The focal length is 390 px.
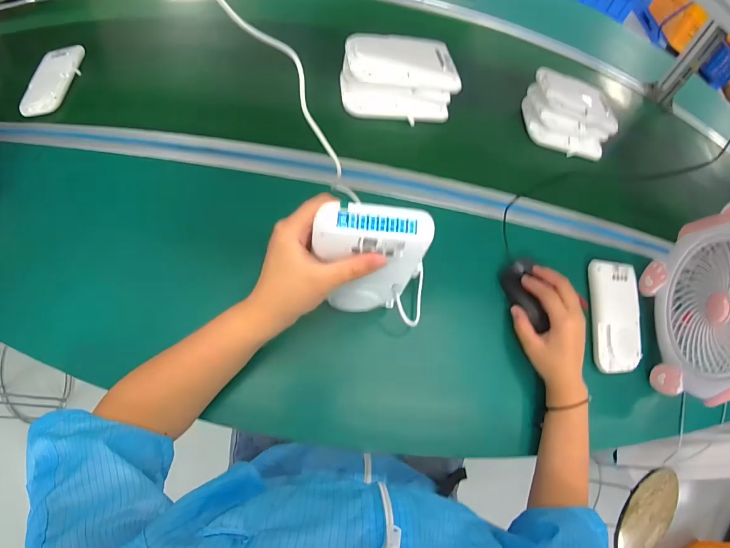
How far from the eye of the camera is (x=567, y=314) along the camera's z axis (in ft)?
1.256

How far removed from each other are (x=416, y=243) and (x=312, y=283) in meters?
0.088

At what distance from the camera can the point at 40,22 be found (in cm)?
55.9

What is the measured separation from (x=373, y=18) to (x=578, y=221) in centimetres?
71.3

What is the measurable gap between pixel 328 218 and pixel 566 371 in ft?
1.038

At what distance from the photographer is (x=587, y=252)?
19.24 inches

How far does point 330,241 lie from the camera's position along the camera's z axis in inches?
11.61

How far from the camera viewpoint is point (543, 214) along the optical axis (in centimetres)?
47.3

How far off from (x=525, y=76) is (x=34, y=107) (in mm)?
892

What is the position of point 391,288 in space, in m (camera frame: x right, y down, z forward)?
(0.026, 0.014, 0.370)

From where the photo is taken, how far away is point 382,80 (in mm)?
446

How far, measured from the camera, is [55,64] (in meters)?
0.438

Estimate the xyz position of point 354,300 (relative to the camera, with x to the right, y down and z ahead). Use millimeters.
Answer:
(-10, 26, 384)

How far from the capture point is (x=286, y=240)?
1.008 feet

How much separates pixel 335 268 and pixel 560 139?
18.53 inches

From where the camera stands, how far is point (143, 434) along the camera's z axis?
0.896 ft

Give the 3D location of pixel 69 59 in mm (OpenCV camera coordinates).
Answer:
(-520, -374, 452)
